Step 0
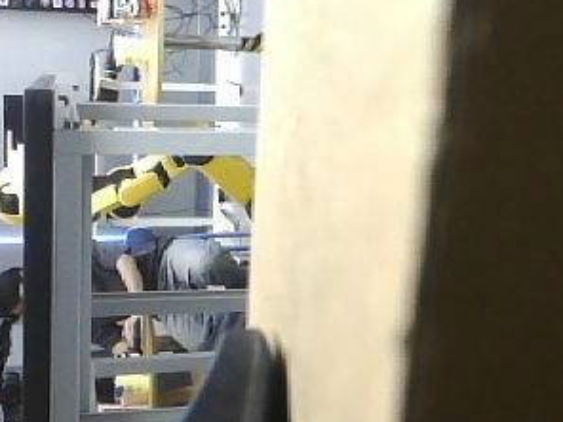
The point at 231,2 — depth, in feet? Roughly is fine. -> 13
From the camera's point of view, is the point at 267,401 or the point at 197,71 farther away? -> point at 197,71
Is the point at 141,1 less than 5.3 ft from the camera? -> Nope
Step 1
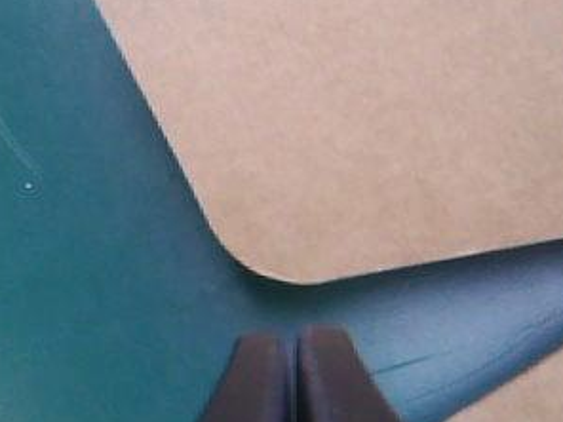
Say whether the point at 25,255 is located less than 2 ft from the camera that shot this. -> Yep
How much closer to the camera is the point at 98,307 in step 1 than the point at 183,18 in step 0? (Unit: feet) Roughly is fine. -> 12
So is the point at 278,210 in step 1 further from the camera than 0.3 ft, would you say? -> Yep
